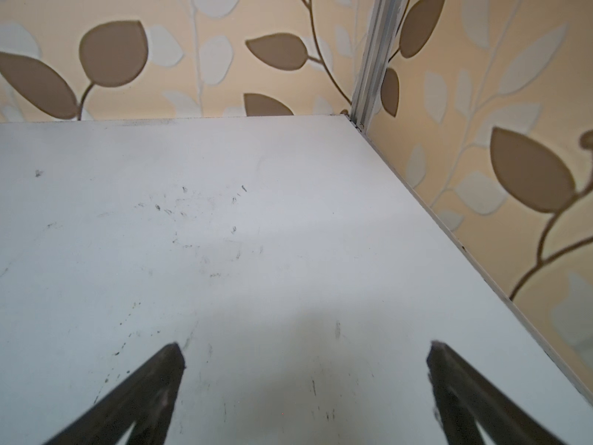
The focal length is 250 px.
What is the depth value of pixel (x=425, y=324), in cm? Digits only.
22.2
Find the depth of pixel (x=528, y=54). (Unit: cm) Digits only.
22.5
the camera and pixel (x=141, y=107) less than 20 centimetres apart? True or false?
false
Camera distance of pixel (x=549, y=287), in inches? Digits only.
9.1
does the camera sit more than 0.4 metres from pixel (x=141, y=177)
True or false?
false
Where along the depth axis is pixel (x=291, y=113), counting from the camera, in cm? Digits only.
50.3
